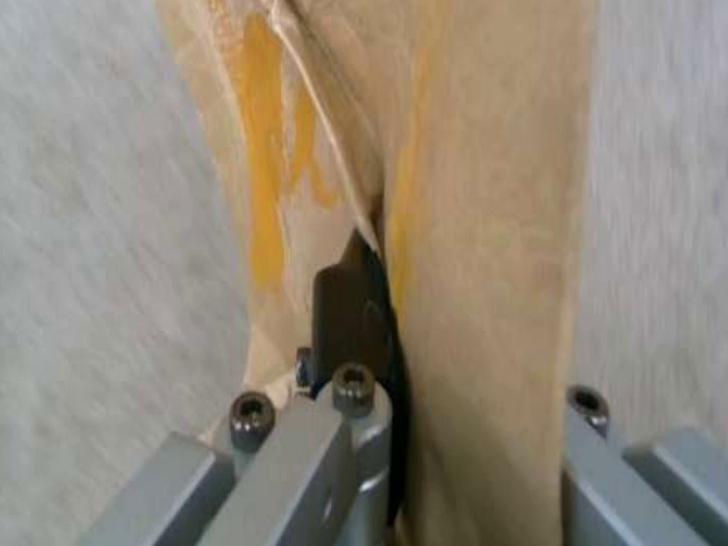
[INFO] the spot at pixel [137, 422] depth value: 264 millimetres
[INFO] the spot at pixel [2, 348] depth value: 275 millimetres
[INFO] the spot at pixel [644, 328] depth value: 269 millimetres
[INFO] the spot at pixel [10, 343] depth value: 276 millimetres
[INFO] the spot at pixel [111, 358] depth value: 272 millimetres
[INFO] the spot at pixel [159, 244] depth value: 287 millimetres
